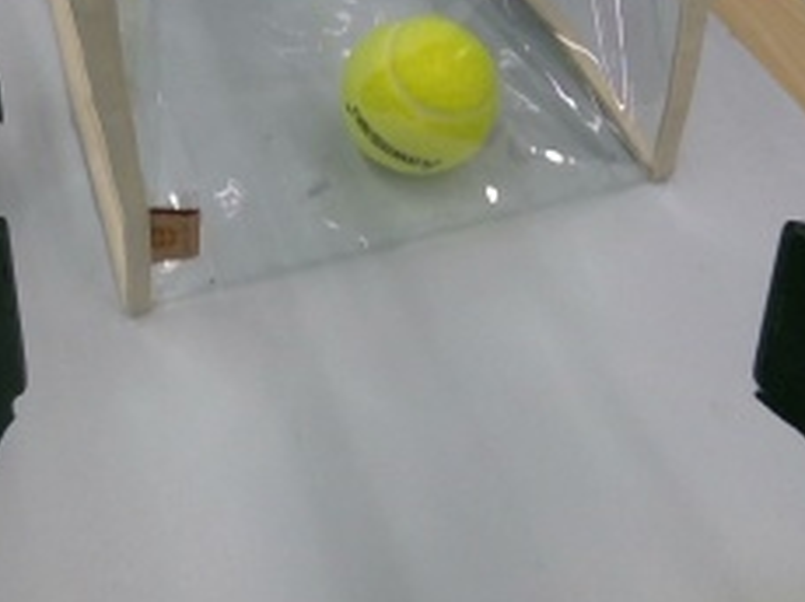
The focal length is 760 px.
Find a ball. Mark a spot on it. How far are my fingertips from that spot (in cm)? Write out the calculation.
Where the fingertips would meet: pixel (384, 243), depth: about 11.2 cm
Ball: pixel (421, 96), depth: about 30.0 cm
Forward = object depth - fingertip depth = 30.0 - 11.2 = 18.8 cm
Right of the fingertips: about 2.9 cm
Down from the fingertips: about -4.7 cm
Straight-line distance = sqrt(forward^2 + right^2 + down^2) = sqrt(18.8^2 + 2.9^2 + (-4.7)^2) = 19.6 cm
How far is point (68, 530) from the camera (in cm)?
24.8
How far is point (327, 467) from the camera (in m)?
0.266
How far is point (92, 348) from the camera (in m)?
0.287
